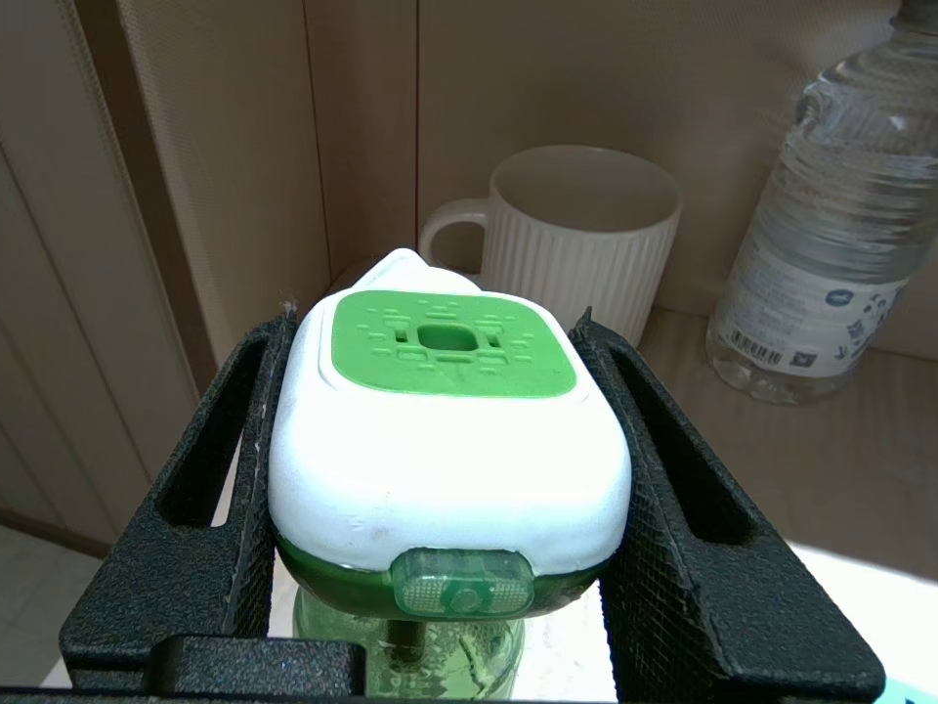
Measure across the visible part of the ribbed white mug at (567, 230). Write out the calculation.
True span ≈ 9.1 cm
Edges: (470, 198), (664, 263)
Span in the image = √((664 - 470)² + (263 - 198)²) = 205 px
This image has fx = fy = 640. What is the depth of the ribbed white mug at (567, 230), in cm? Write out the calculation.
Distance = focal length × true span / span in the image = 640 × 9.1 / 205 = 28.4 cm
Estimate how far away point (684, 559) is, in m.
0.065
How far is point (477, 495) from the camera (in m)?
0.068
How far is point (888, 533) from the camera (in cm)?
26.2
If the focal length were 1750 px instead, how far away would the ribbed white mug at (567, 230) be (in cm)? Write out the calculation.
Distance = focal length × true span / span in the image = 1750 × 9.1 / 205 = 77.7 cm
